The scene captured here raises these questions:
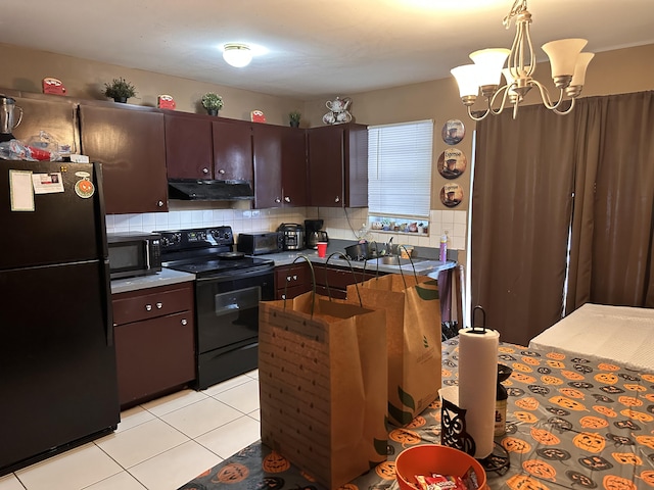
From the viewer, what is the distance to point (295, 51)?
118 inches

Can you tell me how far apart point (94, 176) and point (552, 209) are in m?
3.02

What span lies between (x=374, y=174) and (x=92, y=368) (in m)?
2.88

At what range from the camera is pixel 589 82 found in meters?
3.06

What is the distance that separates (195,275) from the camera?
3246mm

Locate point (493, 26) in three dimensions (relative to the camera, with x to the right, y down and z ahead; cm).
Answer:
(93, -123, 252)

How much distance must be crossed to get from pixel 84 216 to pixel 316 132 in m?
2.41

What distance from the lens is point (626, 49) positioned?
2924mm

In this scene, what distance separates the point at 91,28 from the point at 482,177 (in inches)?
113

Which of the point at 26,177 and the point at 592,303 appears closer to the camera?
the point at 26,177

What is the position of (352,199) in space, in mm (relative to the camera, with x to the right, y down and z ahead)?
(237, -431, 4250)

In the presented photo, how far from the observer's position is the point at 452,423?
41.5 inches

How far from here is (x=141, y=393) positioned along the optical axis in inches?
119

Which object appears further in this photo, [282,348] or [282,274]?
[282,274]

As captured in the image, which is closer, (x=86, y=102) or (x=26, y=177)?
(x=26, y=177)

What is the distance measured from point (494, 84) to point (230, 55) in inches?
70.5

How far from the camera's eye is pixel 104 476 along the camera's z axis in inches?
92.2

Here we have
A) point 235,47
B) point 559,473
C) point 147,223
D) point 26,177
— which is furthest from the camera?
point 147,223

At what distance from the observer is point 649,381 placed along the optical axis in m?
1.60

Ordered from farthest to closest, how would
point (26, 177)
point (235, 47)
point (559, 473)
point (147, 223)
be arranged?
point (147, 223) > point (235, 47) > point (26, 177) > point (559, 473)

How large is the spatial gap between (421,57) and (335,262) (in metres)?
1.76

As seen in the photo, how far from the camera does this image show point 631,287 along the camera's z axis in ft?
9.75

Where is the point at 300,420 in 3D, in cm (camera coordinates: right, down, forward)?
(-6, 40, 103)
